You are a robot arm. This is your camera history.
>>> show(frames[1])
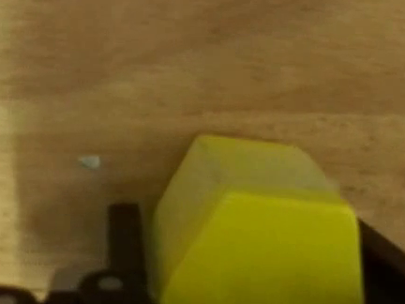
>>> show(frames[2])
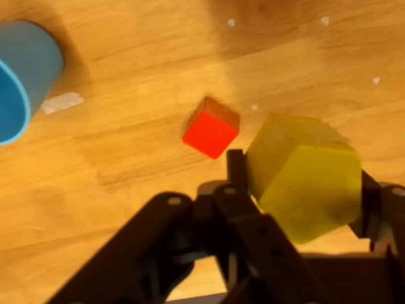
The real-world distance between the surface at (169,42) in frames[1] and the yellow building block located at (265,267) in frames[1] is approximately 58 mm.
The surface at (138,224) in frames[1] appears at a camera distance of 150 mm.
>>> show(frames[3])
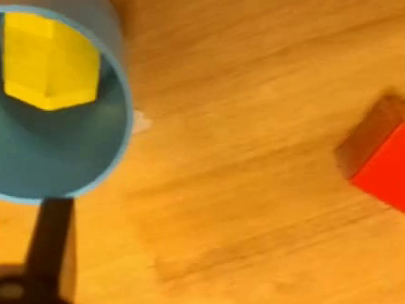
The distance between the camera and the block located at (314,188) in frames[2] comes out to 128 mm.
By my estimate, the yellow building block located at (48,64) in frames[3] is 271 mm from the camera.
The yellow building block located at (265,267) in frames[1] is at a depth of 131 mm.
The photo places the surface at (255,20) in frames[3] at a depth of 316 mm.
